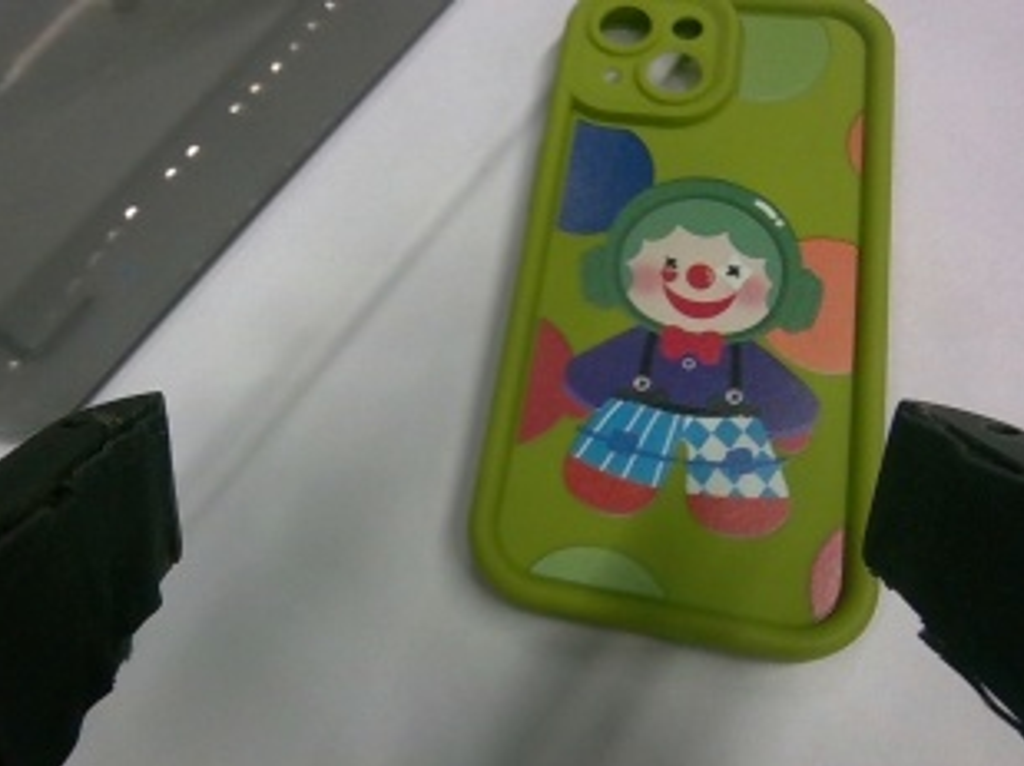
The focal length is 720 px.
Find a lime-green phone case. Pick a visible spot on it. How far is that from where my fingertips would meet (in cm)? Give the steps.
Where the fingertips would meet: at (519, 440), depth ≈ 11.2 cm
Lime-green phone case: at (684, 442), depth ≈ 13.9 cm
Ahead = object depth - fingertip depth = 13.9 - 11.2 = 2.7 cm
Right of the fingertips ≈ 3.4 cm
Down from the fingertips ≈ 0.2 cm
Distance = √(ahead² + right² + down²) = √(2.7² + 3.4² + 0.2²) = 4.3 cm
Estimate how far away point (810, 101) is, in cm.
15.9
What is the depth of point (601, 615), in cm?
13.1
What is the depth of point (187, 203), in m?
0.182
